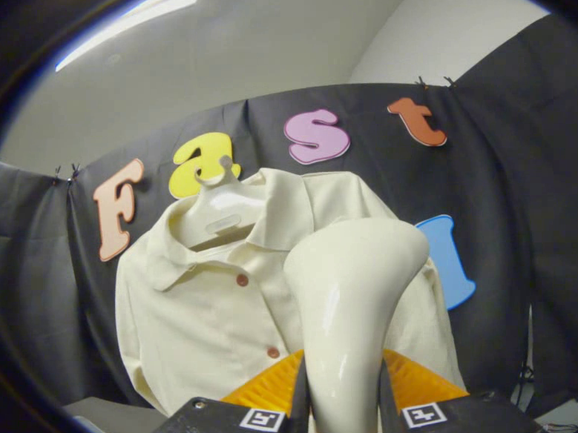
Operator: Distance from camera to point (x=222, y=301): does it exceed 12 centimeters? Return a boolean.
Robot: True
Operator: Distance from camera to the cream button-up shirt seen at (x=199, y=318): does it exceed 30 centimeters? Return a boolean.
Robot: False
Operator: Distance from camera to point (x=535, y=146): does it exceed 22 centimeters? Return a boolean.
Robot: True
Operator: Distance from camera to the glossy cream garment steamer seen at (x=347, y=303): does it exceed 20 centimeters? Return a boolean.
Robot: False
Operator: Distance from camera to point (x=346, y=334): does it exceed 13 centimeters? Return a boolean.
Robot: False
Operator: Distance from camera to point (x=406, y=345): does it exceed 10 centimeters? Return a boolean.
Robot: True
